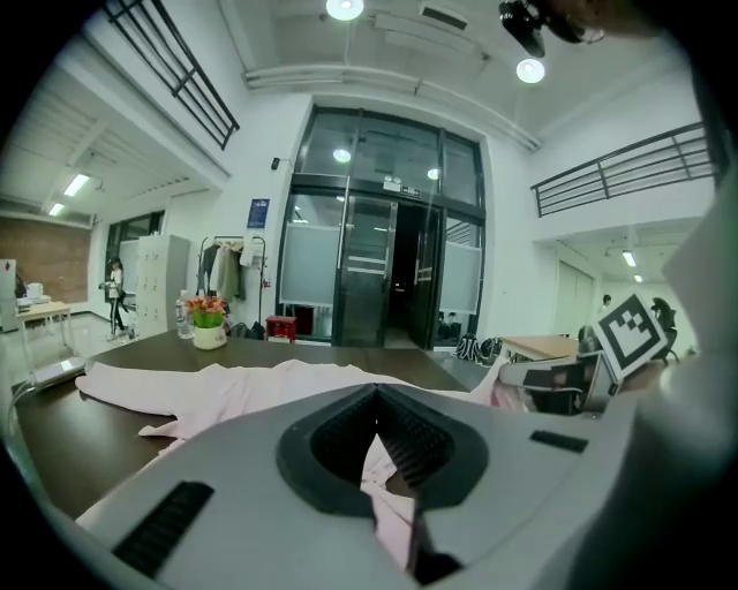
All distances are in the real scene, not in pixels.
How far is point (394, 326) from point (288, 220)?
262.6 cm

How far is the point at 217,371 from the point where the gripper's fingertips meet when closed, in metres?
0.50

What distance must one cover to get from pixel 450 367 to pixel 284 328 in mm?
2334

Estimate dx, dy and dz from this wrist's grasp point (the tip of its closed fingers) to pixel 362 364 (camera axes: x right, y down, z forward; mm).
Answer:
(-41, 185, 474)

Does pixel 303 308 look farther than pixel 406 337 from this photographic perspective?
No

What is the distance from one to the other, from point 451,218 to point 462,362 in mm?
2514

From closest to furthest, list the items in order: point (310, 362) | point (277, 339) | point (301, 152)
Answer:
point (310, 362) < point (277, 339) < point (301, 152)

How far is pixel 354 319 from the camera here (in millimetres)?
2709

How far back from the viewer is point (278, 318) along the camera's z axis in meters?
2.05

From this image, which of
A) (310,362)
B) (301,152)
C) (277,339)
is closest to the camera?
(310,362)

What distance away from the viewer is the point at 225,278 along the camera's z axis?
167.4cm

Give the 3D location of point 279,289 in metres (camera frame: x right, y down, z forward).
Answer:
(-1.451, -0.106, 2.542)

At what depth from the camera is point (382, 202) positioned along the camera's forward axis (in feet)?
8.55

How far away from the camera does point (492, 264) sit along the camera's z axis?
2.67m

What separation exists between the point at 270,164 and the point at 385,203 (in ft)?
6.30

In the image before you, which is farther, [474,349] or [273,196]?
[474,349]

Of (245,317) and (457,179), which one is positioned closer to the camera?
(245,317)

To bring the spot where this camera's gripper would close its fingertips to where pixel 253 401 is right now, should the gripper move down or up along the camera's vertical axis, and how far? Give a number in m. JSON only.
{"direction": "down", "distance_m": 0.173}

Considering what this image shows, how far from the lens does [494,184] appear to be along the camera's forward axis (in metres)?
2.54

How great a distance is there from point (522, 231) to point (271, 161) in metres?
4.59

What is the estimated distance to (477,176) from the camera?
2857 millimetres

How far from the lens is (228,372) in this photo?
364 millimetres

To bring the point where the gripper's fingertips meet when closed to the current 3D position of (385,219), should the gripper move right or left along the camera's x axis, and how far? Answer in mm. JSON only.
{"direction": "right", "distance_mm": 207}

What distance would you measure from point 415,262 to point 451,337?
1608mm

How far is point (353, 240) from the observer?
8.585 feet

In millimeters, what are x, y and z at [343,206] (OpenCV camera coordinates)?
(-466, -1437, 2580)

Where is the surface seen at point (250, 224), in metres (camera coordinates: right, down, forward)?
(-1.733, -1.038, 2.088)
